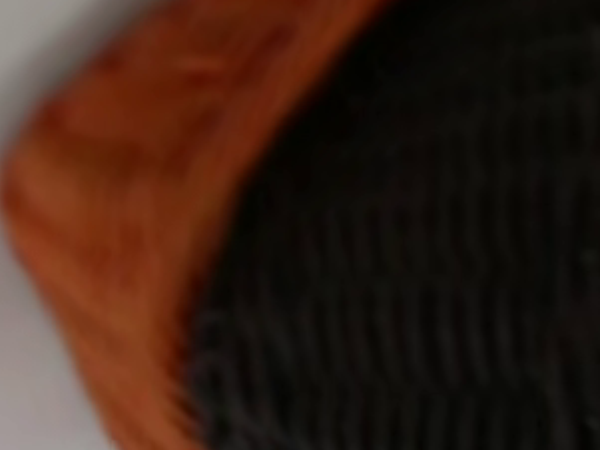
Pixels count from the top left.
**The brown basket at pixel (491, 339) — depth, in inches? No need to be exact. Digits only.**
8

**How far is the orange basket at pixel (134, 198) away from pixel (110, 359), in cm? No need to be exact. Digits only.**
5

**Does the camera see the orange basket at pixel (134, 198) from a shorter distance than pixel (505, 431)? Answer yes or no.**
no

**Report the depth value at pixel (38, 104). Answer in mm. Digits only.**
313

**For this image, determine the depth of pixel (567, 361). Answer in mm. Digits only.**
196

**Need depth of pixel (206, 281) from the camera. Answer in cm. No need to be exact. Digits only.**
24

